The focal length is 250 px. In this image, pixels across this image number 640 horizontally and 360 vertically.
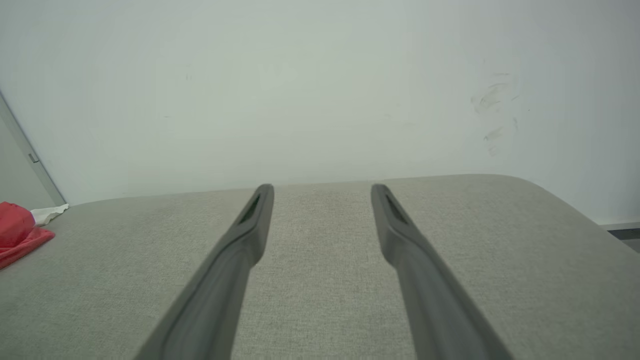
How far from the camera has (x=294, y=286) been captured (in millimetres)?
267

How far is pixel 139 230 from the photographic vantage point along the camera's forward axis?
410 mm

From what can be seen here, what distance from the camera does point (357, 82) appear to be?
588mm

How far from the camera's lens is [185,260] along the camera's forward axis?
0.324m

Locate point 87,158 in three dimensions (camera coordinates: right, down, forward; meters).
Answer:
(-0.753, -0.064, 0.755)

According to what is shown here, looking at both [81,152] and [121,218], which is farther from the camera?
[81,152]

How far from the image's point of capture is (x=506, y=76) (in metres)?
0.550

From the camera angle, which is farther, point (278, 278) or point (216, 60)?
point (216, 60)

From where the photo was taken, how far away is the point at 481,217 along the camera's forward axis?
34.4cm

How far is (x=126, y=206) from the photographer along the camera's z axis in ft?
1.745

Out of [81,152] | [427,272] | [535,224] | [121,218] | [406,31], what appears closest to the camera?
[427,272]

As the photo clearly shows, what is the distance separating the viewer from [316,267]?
0.288 metres

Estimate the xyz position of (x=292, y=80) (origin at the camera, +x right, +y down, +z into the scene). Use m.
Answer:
(-0.068, -0.243, 0.599)

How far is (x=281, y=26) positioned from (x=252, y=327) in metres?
0.590

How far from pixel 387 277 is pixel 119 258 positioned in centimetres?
37.7

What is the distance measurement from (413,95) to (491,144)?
24.5 cm

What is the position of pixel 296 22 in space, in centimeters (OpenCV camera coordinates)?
(-5.3, -35.6, 54.7)

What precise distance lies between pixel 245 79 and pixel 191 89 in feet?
0.503

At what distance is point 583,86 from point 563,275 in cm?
57.1

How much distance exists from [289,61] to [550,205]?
1.902 feet

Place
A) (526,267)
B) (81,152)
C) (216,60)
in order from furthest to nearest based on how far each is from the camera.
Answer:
(81,152) → (216,60) → (526,267)

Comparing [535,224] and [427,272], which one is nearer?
[427,272]

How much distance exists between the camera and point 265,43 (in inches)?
22.47
